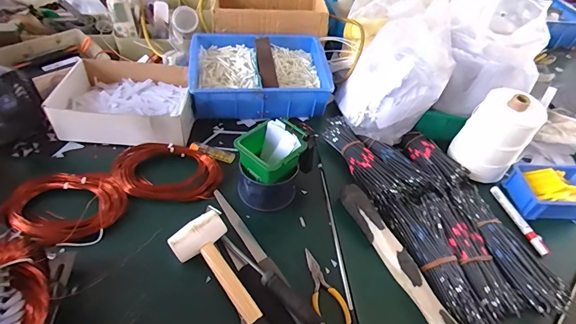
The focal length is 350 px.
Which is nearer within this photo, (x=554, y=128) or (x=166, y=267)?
(x=166, y=267)

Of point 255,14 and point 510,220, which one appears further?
point 255,14

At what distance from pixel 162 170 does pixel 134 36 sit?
1.309 feet

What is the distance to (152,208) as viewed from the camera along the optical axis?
56.7 cm

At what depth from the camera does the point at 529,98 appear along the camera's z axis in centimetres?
60.7

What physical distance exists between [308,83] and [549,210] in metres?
0.52

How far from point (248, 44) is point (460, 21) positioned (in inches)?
17.65

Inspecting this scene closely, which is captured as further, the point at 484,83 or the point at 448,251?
the point at 484,83

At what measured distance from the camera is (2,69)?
641 mm

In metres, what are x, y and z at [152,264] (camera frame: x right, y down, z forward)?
(-0.192, 0.145, 0.502)

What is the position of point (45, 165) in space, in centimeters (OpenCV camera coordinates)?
(-44.6, 0.6, 65.1)

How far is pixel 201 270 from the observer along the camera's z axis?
526mm

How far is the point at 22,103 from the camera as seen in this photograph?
66.2 cm

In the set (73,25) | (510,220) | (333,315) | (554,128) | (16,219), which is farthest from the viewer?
(73,25)

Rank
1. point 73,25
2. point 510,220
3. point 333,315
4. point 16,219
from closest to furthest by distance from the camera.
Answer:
point 333,315 → point 16,219 → point 510,220 → point 73,25

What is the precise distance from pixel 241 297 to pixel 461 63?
0.55 m

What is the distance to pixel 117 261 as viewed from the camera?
0.50 metres

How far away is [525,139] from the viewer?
0.61 meters

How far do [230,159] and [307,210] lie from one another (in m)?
0.19

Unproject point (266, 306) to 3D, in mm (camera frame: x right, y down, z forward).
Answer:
(-29, 190, 466)

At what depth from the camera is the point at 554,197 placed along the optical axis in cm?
62.7

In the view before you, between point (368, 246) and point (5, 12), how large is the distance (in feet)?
3.38

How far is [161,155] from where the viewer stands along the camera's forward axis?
666 millimetres
